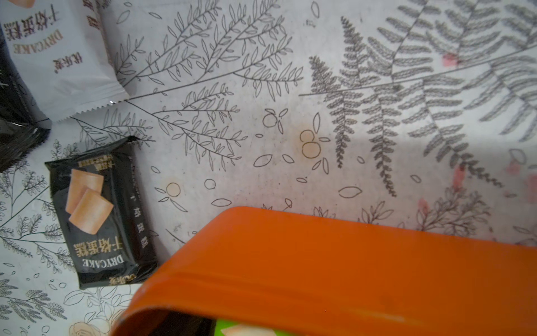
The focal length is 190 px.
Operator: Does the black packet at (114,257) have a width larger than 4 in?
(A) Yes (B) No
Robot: B
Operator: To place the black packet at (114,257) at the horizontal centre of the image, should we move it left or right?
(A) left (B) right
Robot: B
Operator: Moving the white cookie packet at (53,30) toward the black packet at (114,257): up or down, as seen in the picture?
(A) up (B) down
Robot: B
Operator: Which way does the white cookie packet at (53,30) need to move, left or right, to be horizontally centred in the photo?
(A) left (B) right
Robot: B
